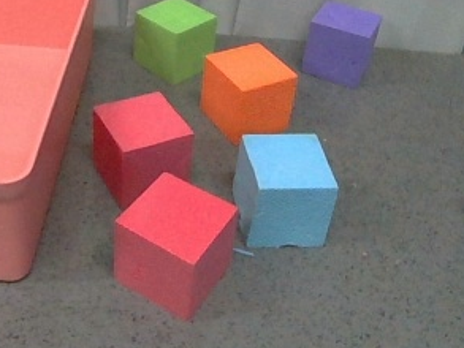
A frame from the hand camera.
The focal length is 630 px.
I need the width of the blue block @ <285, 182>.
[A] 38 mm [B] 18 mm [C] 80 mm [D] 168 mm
C
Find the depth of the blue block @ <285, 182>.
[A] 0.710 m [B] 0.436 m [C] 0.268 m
B
